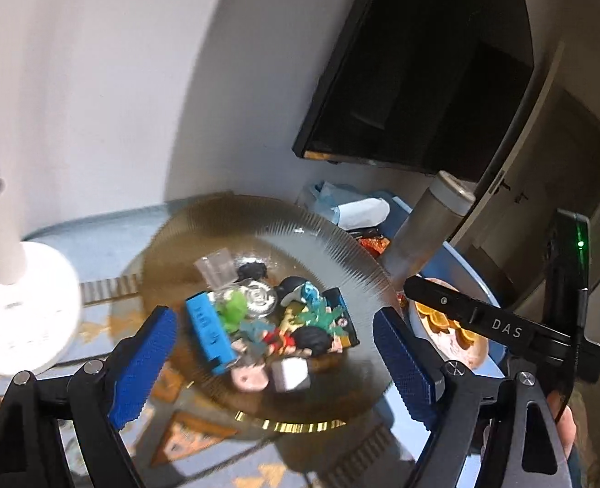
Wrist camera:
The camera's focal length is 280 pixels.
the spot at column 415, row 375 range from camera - 7.9 centimeters.
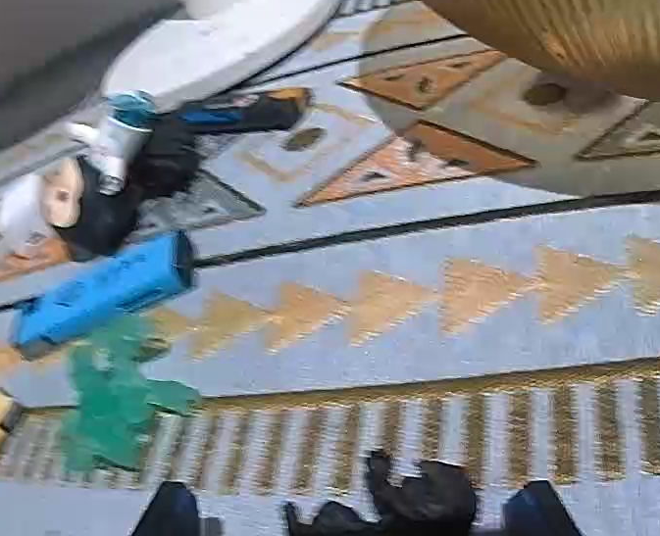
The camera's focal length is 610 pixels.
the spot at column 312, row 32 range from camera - 32.6 centimeters.
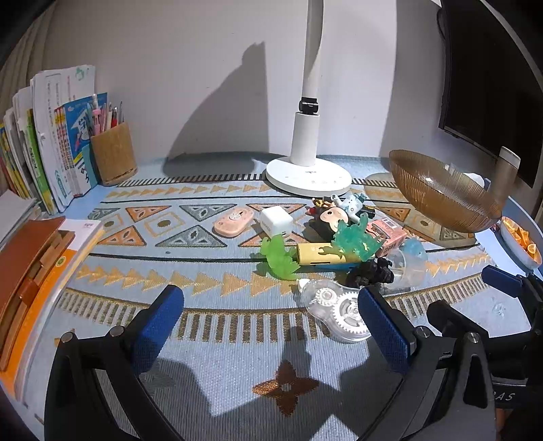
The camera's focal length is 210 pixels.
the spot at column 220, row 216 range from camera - 26.8 centimeters.
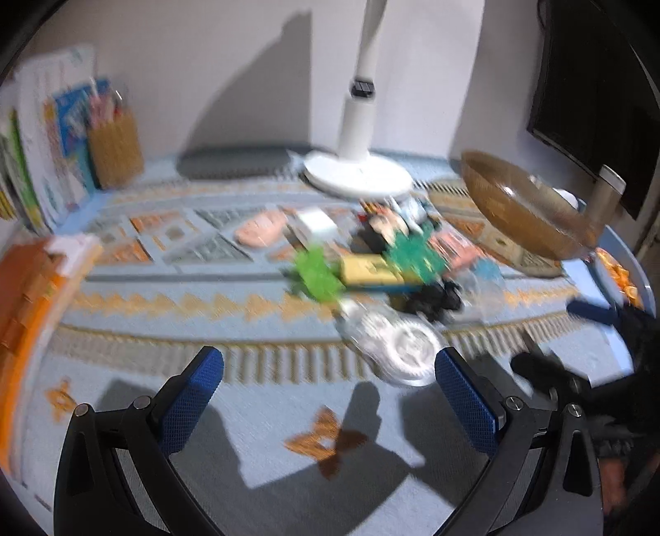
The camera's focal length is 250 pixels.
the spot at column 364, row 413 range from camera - 13.2 centimeters.
